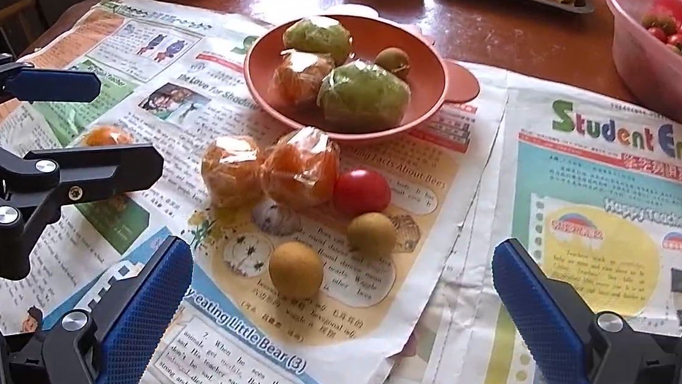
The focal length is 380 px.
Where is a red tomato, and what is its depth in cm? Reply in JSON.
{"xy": [361, 192], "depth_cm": 18.7}
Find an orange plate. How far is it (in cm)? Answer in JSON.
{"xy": [371, 34], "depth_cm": 30.7}
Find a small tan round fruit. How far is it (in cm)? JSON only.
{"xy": [296, 272], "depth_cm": 16.0}
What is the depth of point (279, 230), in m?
0.199
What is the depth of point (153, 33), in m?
0.369
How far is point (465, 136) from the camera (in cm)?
24.0
